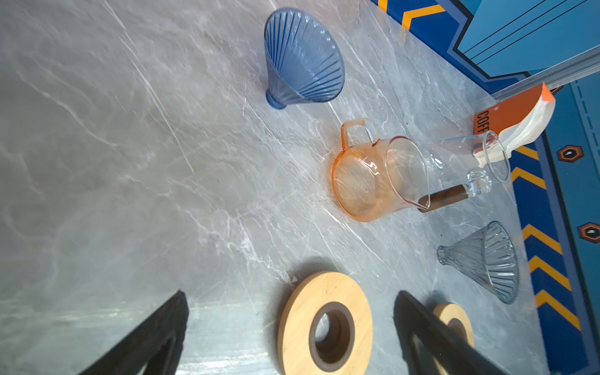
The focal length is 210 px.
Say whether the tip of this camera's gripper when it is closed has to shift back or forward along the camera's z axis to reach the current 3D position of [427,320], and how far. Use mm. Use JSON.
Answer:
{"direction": "back", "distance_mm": 19}

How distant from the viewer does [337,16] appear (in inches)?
14.86

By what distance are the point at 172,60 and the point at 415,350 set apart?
294 millimetres

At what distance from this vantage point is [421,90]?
0.465 metres

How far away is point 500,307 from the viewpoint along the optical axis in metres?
0.448

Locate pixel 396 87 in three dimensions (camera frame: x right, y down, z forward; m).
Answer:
(0.208, -0.179, 0.420)

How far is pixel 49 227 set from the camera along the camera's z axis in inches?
6.32

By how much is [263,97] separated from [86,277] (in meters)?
0.237

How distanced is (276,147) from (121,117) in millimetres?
156

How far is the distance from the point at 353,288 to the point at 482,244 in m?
0.205

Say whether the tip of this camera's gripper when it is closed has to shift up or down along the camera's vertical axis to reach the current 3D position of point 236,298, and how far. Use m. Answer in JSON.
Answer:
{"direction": "down", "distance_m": 0.058}

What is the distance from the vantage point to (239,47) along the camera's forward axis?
0.269 meters

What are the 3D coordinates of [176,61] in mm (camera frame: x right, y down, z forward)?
(-126, -124, 229)

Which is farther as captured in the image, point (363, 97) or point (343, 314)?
point (363, 97)

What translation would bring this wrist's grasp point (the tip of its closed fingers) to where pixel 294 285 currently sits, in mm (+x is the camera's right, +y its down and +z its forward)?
(4, 60, 150)

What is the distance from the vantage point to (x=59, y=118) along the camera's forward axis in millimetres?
175

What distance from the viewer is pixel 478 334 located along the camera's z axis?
0.392 meters

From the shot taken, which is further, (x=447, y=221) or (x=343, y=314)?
(x=447, y=221)

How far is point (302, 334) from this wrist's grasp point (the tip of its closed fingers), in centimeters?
14.9

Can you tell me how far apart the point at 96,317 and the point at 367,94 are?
43.1 cm

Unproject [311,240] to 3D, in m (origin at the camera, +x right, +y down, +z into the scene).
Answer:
(0.024, 0.068, 0.265)

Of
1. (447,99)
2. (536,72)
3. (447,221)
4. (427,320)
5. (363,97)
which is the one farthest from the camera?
(536,72)

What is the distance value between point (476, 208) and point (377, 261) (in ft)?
1.131

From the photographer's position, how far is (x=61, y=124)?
6.88 inches

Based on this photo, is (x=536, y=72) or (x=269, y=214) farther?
(x=536, y=72)

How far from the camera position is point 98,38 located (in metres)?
0.199

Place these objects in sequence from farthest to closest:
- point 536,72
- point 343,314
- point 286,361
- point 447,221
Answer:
point 536,72
point 447,221
point 343,314
point 286,361
